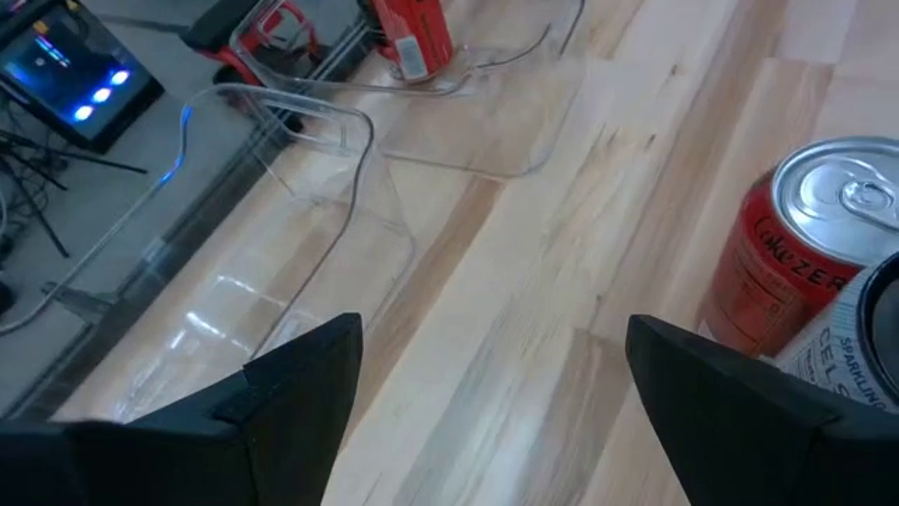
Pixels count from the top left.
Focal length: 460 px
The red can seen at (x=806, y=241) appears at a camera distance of 0.146 meters.
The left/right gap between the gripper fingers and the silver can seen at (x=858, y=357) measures 0.081 meters to the right.
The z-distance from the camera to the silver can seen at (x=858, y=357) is 0.101 meters.
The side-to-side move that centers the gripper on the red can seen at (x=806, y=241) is 0.104 meters to the right.
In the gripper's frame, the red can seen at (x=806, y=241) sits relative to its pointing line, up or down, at 0.010 meters up.
